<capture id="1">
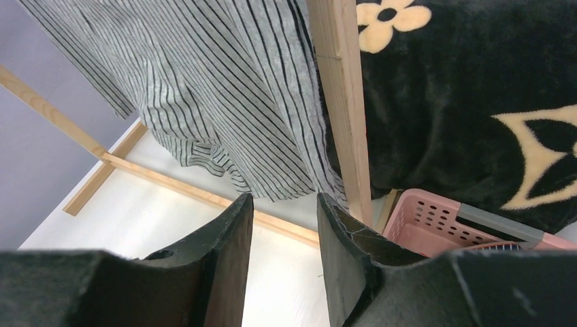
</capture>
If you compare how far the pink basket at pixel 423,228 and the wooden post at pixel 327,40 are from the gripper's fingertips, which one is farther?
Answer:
pink basket
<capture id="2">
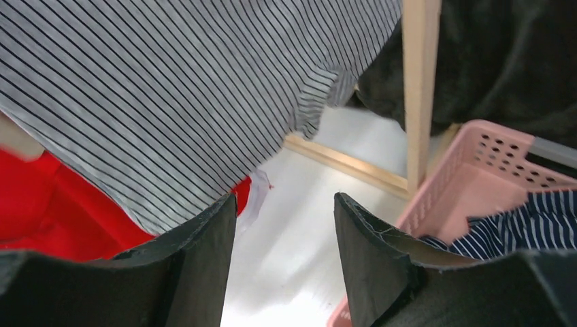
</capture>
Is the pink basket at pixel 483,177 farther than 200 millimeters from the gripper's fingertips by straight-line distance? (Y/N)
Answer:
Y
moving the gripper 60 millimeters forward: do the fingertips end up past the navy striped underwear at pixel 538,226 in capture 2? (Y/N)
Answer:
Y
